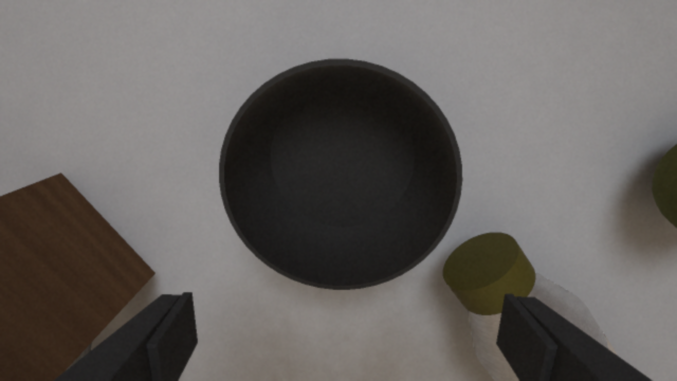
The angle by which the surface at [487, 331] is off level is 54°.
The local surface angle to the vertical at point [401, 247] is 10°.
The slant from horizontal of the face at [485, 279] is 89°.
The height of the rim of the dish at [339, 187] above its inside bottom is 3.1 cm.
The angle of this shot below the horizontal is 70°.
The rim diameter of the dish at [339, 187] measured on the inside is 7.5 cm.
